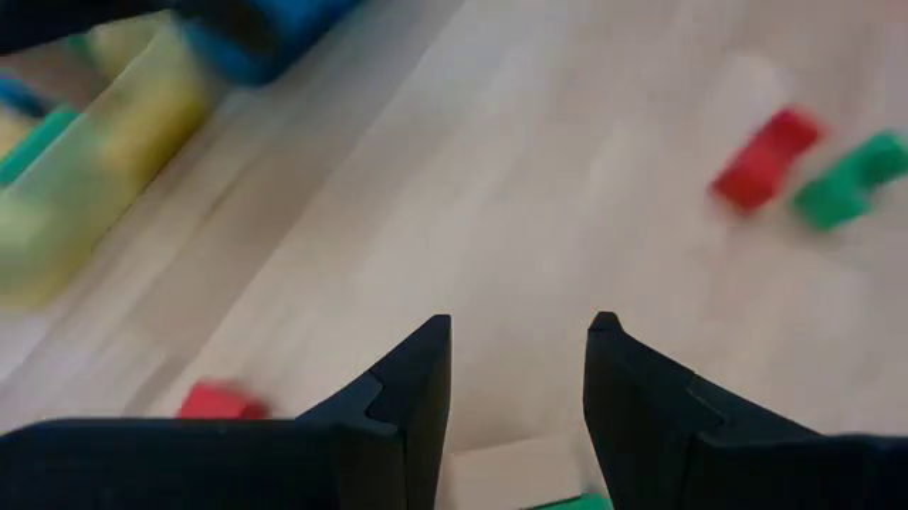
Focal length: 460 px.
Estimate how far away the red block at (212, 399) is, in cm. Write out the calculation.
Physical size ≈ 4.0 cm
Opposite edges: (183, 399), (264, 399)
Apparent size = 264 - 183 = 81 px
Depth = focal length * physical size / apparent size = 460 * 4.0 / 81 = 22.7 cm
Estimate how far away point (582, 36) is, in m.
0.333
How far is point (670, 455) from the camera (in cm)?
6.3
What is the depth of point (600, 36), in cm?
33.3
